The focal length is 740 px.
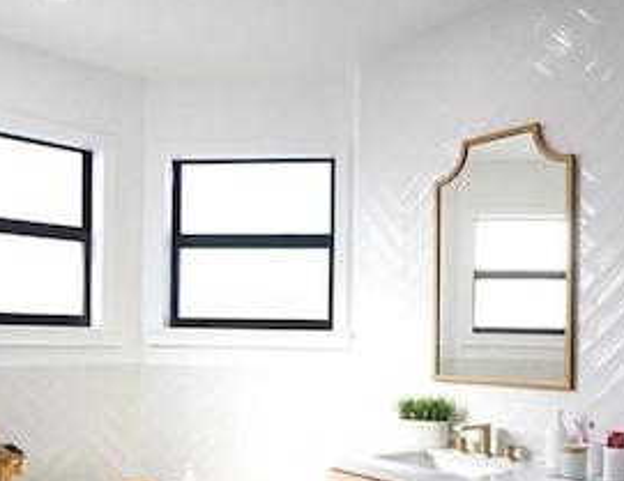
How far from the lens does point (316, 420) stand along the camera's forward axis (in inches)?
138

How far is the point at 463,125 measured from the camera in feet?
10.2

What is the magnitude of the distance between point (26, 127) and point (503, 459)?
259 cm

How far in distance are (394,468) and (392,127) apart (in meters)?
1.59

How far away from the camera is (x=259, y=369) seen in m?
3.65

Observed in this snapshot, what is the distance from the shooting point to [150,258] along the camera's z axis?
3872 millimetres

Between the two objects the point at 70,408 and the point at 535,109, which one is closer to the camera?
the point at 535,109

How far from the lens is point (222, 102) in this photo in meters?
3.93

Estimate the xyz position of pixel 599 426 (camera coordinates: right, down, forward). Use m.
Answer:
(0.98, 0.64, 2.48)

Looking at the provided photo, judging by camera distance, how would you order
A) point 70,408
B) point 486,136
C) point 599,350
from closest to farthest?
point 599,350
point 486,136
point 70,408

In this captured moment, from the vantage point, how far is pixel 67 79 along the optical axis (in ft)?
12.3

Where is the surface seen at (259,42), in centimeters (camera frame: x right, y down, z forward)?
(-24, -85, 347)

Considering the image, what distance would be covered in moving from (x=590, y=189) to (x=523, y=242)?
309mm

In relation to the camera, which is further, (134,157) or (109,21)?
(134,157)

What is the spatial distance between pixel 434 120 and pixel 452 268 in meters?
0.63

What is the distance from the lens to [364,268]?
3460mm

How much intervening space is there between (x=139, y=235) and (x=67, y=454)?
3.80 ft

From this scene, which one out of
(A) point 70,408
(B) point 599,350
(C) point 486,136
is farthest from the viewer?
(A) point 70,408

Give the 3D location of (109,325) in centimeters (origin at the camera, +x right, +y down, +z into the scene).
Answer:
(-102, 44, 373)

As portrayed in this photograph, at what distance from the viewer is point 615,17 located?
8.65 ft

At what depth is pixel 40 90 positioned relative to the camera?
3640 mm

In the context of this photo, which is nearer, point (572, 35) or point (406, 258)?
point (572, 35)

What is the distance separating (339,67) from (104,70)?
1172 mm
